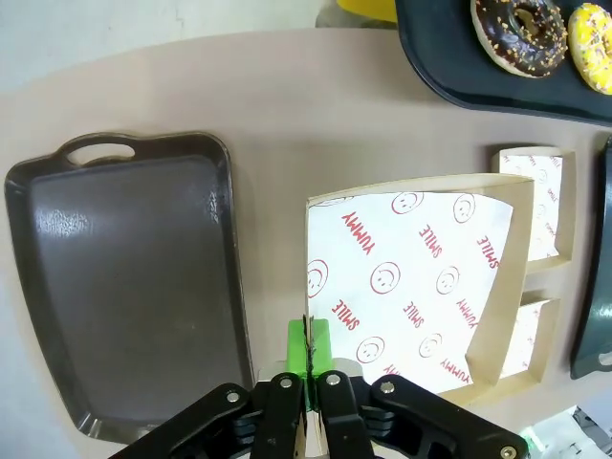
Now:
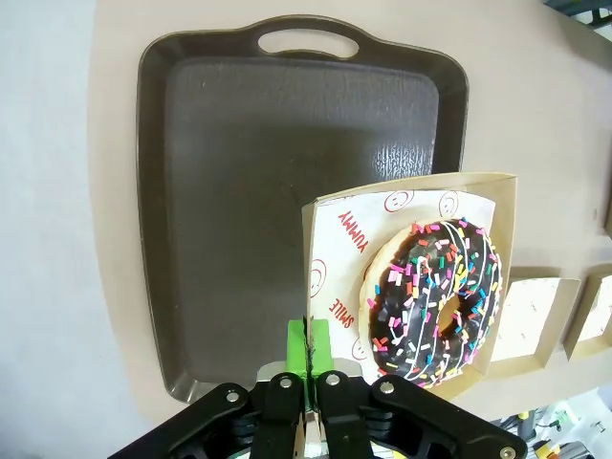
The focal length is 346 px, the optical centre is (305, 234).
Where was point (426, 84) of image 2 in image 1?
[202, 162]
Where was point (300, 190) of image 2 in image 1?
[121, 271]
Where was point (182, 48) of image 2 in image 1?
[26, 174]
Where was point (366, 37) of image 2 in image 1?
[130, 140]
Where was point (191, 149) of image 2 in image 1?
[49, 246]
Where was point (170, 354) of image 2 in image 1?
[72, 398]
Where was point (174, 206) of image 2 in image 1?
[48, 287]
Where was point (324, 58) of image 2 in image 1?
[117, 162]
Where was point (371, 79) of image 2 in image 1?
[154, 170]
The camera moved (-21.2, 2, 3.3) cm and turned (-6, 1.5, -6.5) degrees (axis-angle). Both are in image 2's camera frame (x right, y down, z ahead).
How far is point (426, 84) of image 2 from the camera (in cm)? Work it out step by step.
In image 1: (202, 162)
Lens distortion: too large to triangulate
Depth ≈ 28.6 cm
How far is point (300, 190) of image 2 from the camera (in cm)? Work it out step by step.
In image 1: (121, 271)
Lens distortion: too large to triangulate
Depth ≈ 31.1 cm
